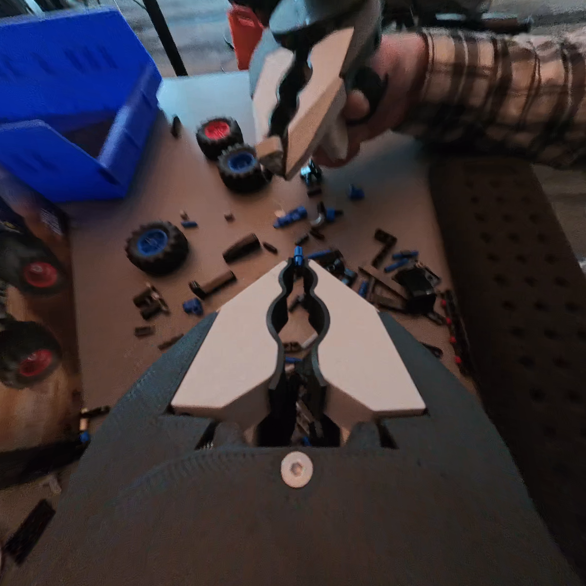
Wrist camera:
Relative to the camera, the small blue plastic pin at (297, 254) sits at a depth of 14.4 cm.
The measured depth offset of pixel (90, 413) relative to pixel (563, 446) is 5.9 cm.
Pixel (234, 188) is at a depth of 29.7 cm.
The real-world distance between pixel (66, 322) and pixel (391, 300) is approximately 29.7 cm.
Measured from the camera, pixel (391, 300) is 22.4 cm away.
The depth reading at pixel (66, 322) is 24.7 cm.
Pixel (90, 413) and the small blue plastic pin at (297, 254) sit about 21.7 cm from each other.
